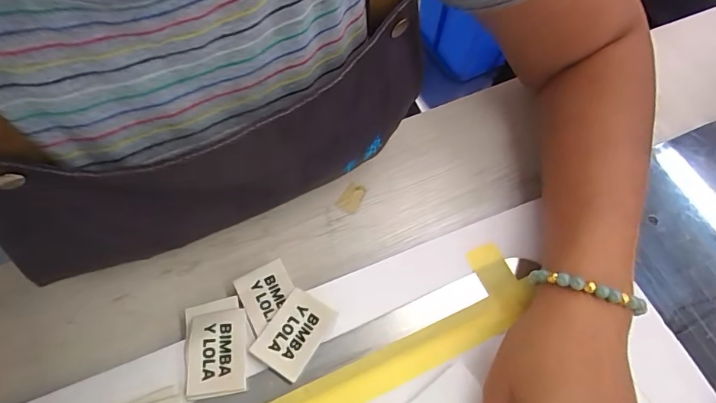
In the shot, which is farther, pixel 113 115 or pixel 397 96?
pixel 397 96

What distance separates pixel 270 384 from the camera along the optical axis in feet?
0.85

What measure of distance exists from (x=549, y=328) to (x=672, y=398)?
4.51 inches

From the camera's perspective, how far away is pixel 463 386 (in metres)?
0.26

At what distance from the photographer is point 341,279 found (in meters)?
0.32

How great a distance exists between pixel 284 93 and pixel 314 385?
17.8cm

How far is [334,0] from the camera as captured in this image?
219mm

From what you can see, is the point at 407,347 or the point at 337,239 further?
the point at 337,239

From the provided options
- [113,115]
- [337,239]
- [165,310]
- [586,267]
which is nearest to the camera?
[113,115]

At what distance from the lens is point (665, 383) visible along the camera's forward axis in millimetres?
275

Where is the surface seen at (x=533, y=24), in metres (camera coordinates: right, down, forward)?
(0.125, -0.126, 0.306)

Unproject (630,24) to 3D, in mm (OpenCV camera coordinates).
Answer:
(191, -124, 302)

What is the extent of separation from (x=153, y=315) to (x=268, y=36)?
0.20 metres

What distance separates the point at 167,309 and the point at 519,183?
281mm

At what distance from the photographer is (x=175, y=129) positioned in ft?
0.73

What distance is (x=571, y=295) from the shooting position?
0.791 feet

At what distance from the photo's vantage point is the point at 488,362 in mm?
258

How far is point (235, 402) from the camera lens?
254 millimetres

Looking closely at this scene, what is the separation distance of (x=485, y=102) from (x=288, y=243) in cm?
20.7

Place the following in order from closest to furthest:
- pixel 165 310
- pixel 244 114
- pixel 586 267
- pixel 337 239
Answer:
pixel 244 114
pixel 586 267
pixel 165 310
pixel 337 239

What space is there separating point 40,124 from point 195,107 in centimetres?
6.8

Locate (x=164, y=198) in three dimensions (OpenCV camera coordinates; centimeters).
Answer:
(-11.0, -0.2, 24.1)

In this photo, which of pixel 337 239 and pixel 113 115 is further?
pixel 337 239
